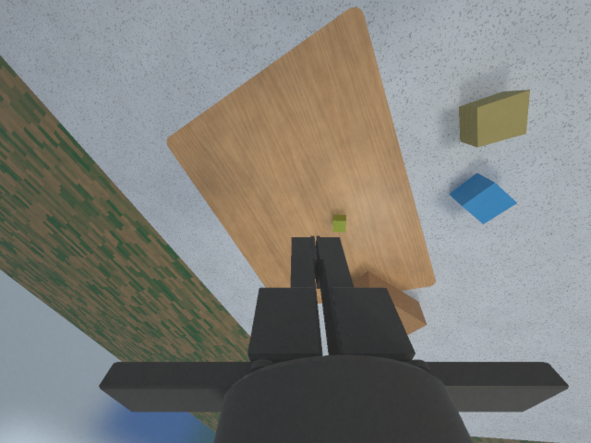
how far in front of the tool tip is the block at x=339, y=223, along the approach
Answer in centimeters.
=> 26.5
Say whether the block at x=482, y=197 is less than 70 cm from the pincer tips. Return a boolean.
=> true
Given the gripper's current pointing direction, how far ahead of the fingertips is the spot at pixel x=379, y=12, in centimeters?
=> 31.0
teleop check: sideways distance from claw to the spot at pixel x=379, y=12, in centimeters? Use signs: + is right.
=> 10.5
